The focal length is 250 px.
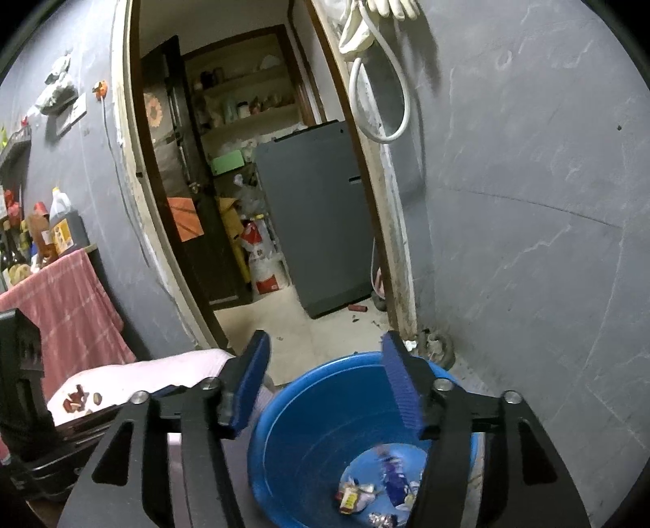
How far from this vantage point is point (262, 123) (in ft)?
5.43

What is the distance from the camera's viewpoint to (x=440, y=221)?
2.209ft

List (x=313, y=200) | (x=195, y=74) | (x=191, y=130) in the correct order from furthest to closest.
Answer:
(x=195, y=74) → (x=191, y=130) → (x=313, y=200)

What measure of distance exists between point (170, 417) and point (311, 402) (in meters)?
0.32

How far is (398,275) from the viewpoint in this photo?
2.693ft

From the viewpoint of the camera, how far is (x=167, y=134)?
1166 mm

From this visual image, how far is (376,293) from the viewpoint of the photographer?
121.1cm

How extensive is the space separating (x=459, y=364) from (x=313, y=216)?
826 mm

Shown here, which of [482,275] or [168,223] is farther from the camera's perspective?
[168,223]

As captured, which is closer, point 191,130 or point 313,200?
point 313,200

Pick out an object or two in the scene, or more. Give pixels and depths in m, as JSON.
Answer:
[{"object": "basin", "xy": [309, 427], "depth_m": 0.334}]

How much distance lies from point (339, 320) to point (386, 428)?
783mm

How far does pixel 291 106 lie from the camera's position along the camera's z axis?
1.63 metres

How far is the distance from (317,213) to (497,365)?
89.0cm

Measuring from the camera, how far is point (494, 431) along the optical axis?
0.06 meters

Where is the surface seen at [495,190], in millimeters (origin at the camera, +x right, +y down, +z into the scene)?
(362, -168, 410)

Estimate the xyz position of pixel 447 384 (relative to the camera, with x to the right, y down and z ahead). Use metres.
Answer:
(0.044, 0.040, 0.073)

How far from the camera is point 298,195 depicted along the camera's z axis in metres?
1.01
